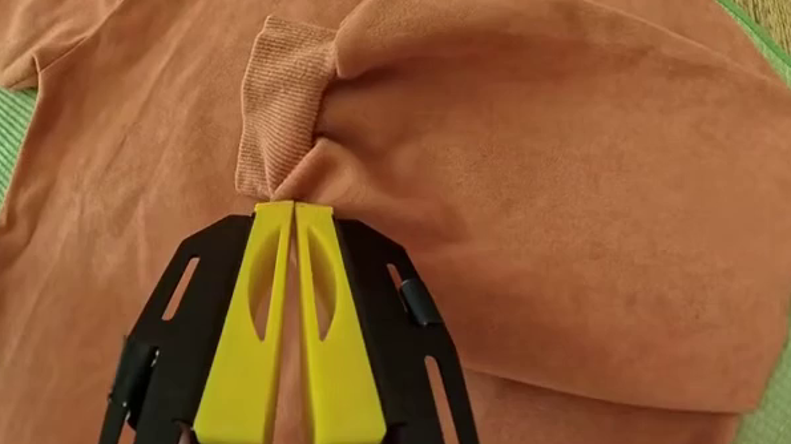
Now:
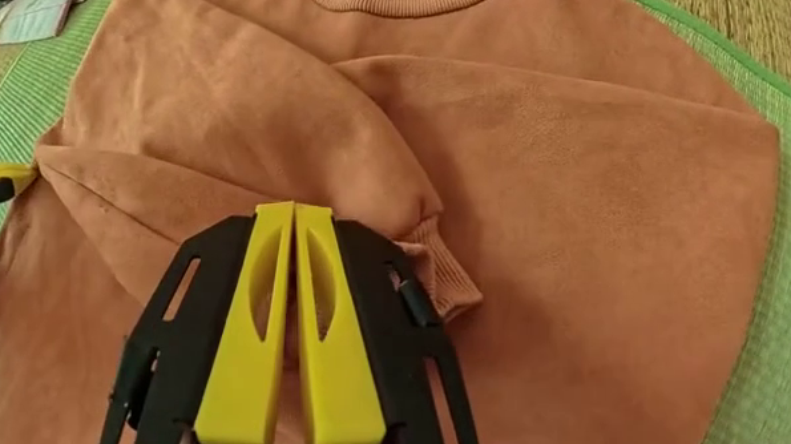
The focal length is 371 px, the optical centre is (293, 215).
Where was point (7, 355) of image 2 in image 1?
[37, 348]
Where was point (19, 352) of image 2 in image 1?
[55, 343]
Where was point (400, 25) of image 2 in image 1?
out of view
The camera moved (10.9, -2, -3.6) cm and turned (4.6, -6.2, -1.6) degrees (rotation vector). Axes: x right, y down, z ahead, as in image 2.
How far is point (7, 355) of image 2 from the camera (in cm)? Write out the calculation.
Same point in image 1: (37, 348)
Lens distortion: too large to triangulate
Depth by eye ≈ 30.1 cm
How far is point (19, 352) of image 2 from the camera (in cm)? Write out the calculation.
Same point in image 1: (55, 343)
Lens distortion: too large to triangulate
Depth by eye ≈ 29.6 cm
